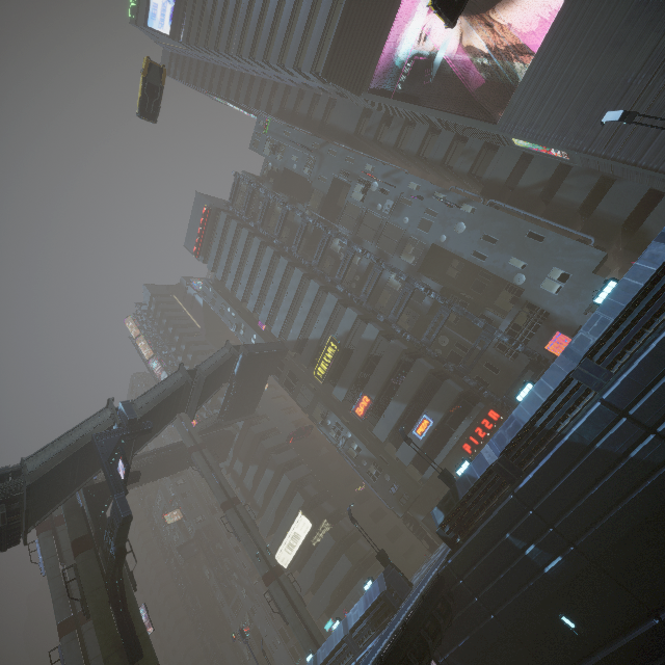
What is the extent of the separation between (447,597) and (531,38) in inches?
4372

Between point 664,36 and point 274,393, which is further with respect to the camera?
point 274,393

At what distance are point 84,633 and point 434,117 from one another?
50.6 meters

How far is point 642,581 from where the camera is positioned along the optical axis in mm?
13195

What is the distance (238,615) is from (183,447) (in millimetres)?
37983

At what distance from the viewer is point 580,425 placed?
14078mm

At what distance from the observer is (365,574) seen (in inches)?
1483

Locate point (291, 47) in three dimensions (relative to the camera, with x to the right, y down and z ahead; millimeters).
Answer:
(-4351, -30238, 35250)

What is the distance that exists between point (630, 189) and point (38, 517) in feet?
146

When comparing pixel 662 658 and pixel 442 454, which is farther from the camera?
pixel 442 454

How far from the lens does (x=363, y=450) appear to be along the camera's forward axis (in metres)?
35.5

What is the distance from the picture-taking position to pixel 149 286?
2881 inches

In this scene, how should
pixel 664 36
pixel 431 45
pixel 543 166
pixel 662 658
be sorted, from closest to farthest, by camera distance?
pixel 662 658
pixel 664 36
pixel 543 166
pixel 431 45

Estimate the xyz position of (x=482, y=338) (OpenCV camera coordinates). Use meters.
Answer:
(12.03, 0.46, 26.64)

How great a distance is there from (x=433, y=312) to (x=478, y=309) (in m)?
4.17

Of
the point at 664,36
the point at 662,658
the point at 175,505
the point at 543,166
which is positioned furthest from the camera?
the point at 175,505

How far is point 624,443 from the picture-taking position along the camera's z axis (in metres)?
13.2

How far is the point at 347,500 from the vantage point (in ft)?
149

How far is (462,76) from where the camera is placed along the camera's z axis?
4509 centimetres

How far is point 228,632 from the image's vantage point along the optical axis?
6406 cm

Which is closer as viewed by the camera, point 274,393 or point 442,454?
point 442,454

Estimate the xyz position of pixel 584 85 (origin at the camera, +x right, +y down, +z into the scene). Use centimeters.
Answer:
(1672, -1637, 2206)

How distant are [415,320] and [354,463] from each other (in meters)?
17.0
